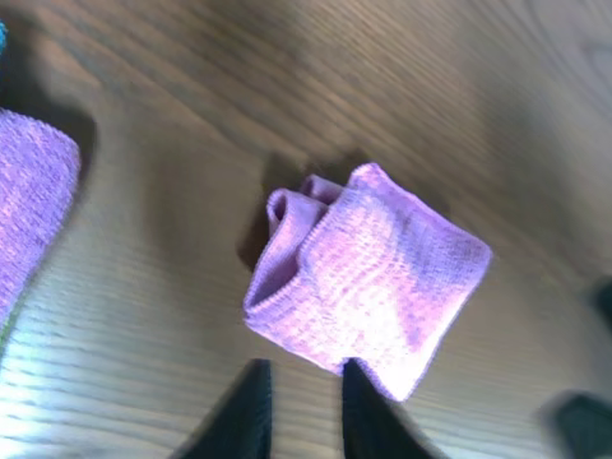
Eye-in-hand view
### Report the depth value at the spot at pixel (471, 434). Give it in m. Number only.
0.362

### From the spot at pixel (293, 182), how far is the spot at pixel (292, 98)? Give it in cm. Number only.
5.4

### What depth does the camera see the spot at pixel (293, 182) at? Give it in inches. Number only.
10.6

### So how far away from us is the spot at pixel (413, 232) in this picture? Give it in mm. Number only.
254

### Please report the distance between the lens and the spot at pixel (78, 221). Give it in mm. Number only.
208

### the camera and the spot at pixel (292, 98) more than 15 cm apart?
Yes

